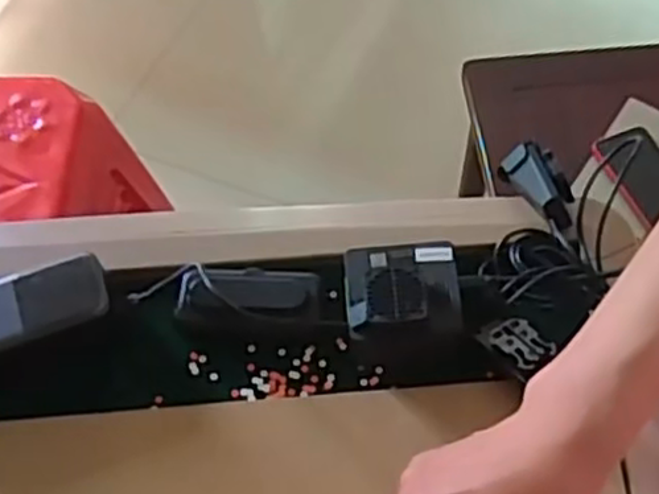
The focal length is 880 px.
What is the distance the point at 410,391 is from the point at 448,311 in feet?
0.209

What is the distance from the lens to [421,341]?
24.03 inches

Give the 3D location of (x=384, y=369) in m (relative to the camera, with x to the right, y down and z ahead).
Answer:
(0.039, 0.086, 0.608)

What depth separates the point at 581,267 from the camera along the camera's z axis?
1.977 feet

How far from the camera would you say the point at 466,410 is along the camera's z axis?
0.573m

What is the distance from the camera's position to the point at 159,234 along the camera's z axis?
2.207ft

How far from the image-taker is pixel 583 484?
0.353m

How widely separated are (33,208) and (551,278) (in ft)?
1.783

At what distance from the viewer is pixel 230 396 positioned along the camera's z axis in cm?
61.0

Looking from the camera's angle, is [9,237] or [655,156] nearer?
[9,237]

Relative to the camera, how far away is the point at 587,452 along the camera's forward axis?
14.04 inches

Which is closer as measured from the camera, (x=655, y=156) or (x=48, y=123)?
(x=48, y=123)

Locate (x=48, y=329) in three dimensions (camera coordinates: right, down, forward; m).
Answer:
(-0.185, 0.055, 0.594)

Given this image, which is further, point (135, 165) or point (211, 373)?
point (135, 165)

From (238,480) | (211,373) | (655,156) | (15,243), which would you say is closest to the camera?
(238,480)

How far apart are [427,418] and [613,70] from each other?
72.0 cm

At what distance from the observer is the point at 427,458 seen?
390 mm

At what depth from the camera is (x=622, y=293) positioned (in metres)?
0.399

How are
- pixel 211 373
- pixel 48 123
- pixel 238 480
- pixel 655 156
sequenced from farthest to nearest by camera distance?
1. pixel 655 156
2. pixel 48 123
3. pixel 211 373
4. pixel 238 480

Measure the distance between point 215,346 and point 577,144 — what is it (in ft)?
2.259

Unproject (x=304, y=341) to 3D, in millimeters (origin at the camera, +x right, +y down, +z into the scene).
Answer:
(-17, 67, 620)

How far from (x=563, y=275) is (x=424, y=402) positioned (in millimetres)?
133

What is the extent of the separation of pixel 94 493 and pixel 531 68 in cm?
80.8
